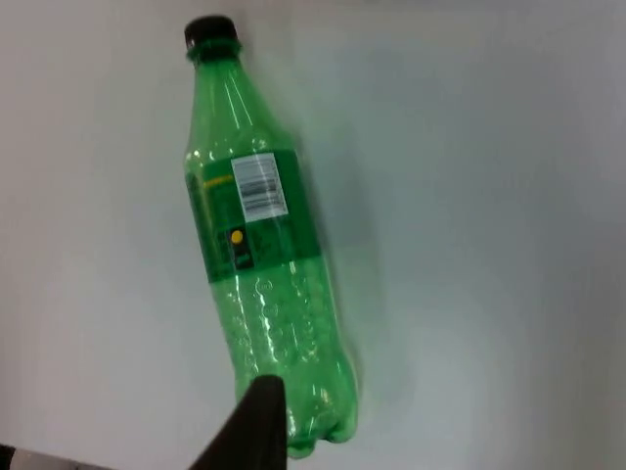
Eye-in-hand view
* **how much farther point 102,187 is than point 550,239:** 6 centimeters
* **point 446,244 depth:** 33 centimeters
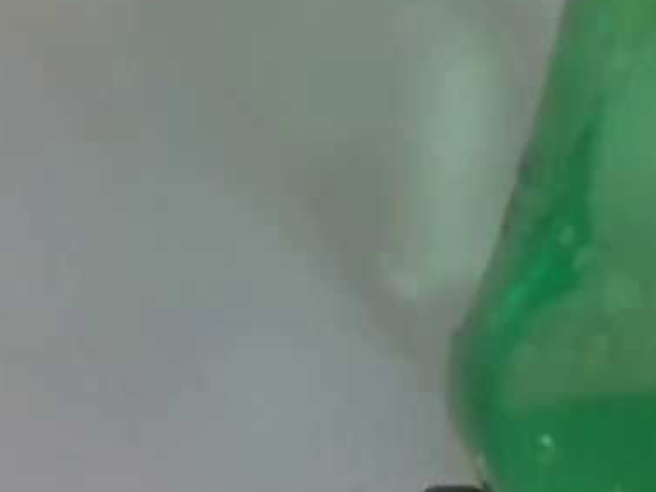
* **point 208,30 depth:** 15 centimeters
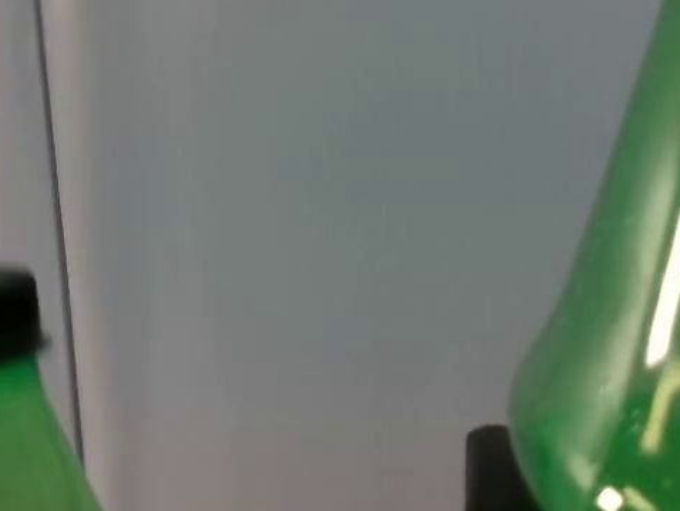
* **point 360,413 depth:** 34 centimeters
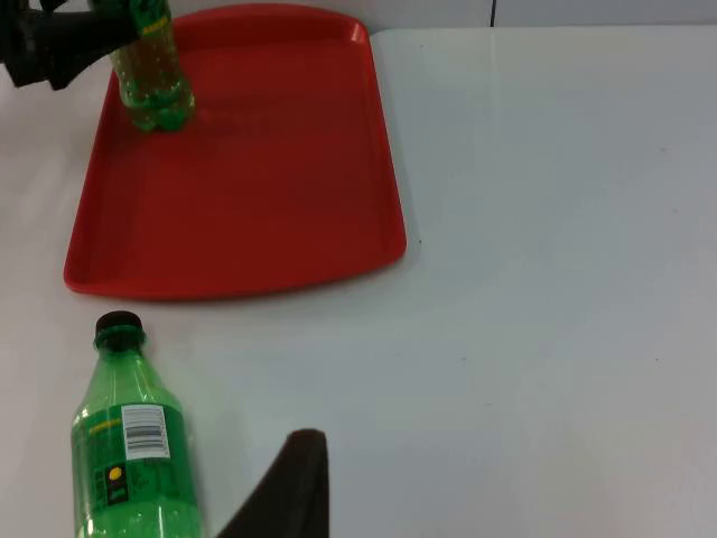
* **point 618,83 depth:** 65 centimeters
